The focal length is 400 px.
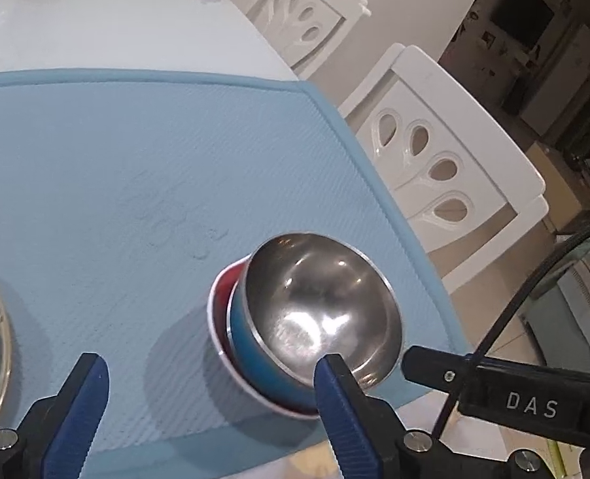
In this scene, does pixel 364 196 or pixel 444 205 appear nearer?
pixel 364 196

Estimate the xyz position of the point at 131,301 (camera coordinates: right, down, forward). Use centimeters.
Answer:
(-12.5, 4.8, 28.8)

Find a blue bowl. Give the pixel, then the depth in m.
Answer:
(252, 357), 0.215 m

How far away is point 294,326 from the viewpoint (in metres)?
0.274

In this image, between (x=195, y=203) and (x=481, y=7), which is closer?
(x=195, y=203)

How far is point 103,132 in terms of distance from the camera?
38.2cm

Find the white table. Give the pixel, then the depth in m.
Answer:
(62, 24), 0.512 m

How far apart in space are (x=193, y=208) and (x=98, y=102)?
0.187m

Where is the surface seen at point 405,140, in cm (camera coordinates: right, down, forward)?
(17.5, -15.1, 59.8)

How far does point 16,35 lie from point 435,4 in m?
1.382

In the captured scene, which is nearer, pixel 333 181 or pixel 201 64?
pixel 333 181

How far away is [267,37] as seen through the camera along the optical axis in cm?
85.7

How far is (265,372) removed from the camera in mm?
211

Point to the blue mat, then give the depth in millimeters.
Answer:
[55,161], 334 millimeters

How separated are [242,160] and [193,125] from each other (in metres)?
0.073

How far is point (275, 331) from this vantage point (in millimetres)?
266

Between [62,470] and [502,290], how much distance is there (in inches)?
83.27

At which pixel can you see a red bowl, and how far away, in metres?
[222,295], 0.248 metres

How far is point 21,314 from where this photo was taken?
0.239m

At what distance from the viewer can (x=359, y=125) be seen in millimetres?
662

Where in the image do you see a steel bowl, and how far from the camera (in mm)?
(320, 308), 281 mm

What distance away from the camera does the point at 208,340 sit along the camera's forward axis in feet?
0.979
